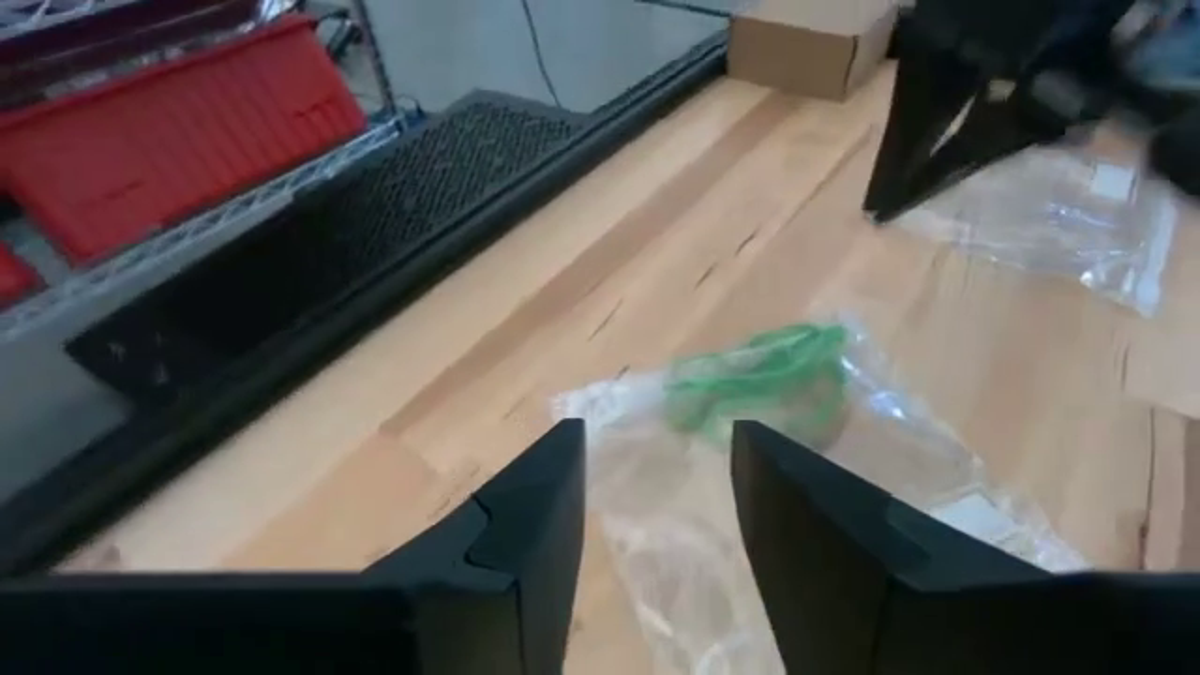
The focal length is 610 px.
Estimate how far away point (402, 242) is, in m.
0.628
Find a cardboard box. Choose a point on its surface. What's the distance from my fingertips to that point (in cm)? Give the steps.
Where the fingertips would meet: at (661, 449), depth ≈ 11.0 cm
Cardboard box: at (807, 44), depth ≈ 47.3 cm
Ahead = object depth − fingertip depth = 47.3 − 11.0 = 36.3 cm
Right of the fingertips ≈ 14.9 cm
Down from the fingertips ≈ -25.4 cm
Distance = √(ahead² + right² + down²) = √(36.3² + 14.9² + (-25.4)²) = 46.7 cm
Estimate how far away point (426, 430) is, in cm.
28.0
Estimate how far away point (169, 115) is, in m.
0.951
